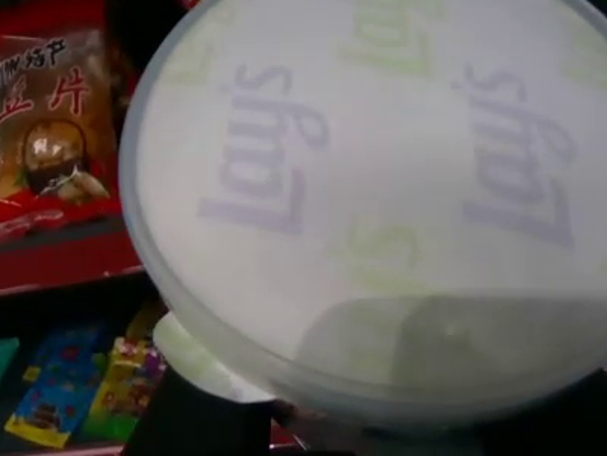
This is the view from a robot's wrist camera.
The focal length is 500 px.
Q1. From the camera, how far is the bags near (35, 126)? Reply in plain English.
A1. The photo places the bags near (35, 126) at a depth of 49 cm.

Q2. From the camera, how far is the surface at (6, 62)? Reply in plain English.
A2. The photo places the surface at (6, 62) at a depth of 53 cm.

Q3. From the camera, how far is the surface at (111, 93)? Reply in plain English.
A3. The photo places the surface at (111, 93) at a depth of 54 cm.

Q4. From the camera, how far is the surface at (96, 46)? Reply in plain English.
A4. The photo places the surface at (96, 46) at a depth of 53 cm.

